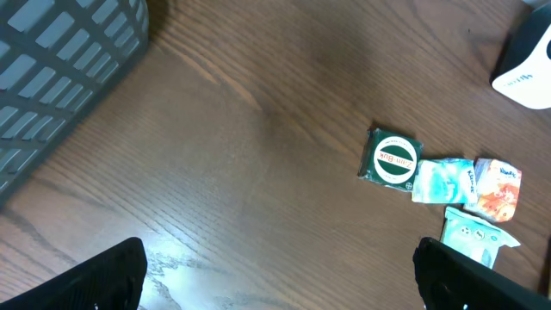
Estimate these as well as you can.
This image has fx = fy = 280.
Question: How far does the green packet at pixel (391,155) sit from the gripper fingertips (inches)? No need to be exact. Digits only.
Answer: 11

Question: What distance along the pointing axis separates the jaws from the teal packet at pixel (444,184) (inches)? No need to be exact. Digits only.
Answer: 8

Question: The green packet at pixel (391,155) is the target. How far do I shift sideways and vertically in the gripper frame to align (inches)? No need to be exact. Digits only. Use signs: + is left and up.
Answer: -5, -3

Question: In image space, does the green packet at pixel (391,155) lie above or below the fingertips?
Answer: above

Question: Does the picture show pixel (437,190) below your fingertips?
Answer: no

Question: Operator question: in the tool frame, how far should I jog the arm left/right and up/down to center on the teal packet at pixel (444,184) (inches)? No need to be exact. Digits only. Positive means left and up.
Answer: -8, -4

